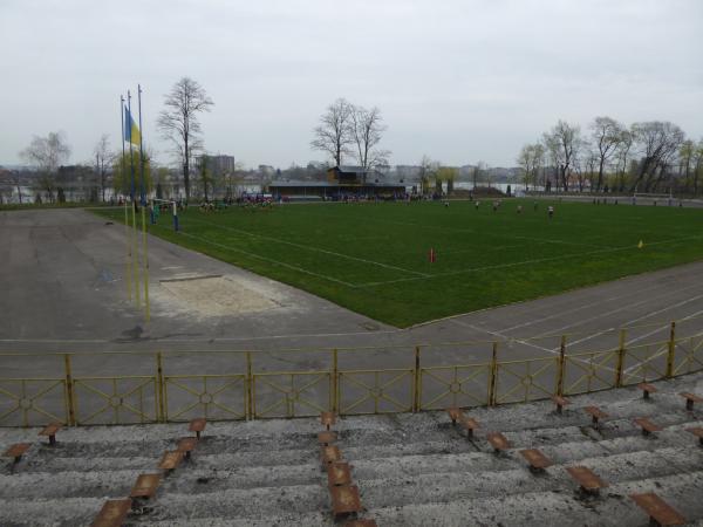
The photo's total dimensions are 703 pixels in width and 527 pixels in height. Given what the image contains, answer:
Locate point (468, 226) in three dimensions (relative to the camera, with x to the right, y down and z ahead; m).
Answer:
(11.71, -3.71, 51.84)

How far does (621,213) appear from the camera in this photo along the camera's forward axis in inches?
2783

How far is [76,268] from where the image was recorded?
1170 inches

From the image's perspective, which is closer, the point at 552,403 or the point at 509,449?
the point at 509,449

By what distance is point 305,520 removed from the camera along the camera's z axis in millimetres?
7520

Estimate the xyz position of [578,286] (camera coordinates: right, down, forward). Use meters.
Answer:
(11.19, 1.13, 25.48)

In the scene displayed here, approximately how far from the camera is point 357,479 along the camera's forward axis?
349 inches

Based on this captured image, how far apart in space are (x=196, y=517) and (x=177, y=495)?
29.0 inches

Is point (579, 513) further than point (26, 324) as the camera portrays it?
No

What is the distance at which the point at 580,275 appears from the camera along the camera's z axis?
2798 cm

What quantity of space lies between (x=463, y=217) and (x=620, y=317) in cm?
4304

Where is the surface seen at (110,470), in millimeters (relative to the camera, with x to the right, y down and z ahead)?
(-4296, 3690, 9211)

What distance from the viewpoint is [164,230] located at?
156 ft

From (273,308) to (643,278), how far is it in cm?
2010

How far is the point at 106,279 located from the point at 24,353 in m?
11.6

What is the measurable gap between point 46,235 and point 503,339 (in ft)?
136

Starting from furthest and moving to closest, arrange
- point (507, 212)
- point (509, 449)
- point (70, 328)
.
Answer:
point (507, 212) → point (70, 328) → point (509, 449)

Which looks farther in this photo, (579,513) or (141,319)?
(141,319)

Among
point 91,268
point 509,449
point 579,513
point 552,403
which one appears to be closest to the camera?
point 579,513

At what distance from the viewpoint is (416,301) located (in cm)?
2211

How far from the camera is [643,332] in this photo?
18.4 metres

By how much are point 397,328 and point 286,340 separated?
4059mm

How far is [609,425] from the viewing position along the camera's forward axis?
11.2 meters
